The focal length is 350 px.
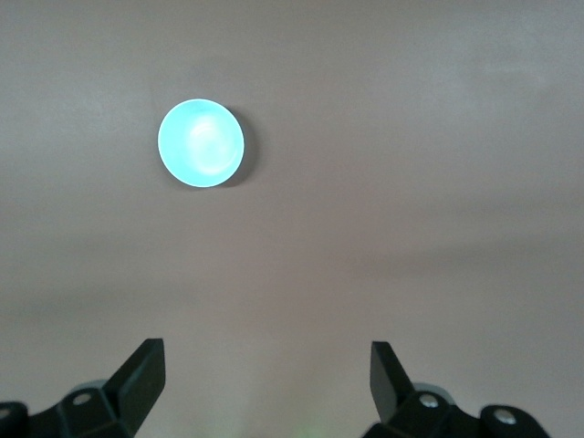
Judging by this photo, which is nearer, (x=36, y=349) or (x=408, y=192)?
(x=408, y=192)

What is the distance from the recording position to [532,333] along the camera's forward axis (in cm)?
59.5

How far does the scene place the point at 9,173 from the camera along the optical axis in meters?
0.54

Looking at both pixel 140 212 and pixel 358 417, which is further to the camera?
pixel 358 417

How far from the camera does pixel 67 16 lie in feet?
1.61

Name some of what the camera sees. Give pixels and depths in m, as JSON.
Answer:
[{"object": "blue bowl", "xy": [201, 143], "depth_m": 0.528}]

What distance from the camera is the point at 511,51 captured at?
495mm

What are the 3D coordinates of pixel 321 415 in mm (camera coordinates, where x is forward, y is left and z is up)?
(638, -50, -355)

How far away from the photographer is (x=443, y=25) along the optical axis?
48.9 centimetres

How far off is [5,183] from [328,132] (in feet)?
1.67

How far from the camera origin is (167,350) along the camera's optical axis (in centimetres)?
61.1

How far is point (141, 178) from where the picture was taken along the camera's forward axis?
543mm

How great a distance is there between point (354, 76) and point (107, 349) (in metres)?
0.61

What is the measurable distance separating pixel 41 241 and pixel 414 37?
2.140 feet

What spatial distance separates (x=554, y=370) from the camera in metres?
0.61

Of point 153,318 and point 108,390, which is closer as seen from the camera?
point 108,390

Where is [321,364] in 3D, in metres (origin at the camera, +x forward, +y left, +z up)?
(0.614, -0.048, -0.251)

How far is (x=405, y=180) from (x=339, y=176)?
10.1cm
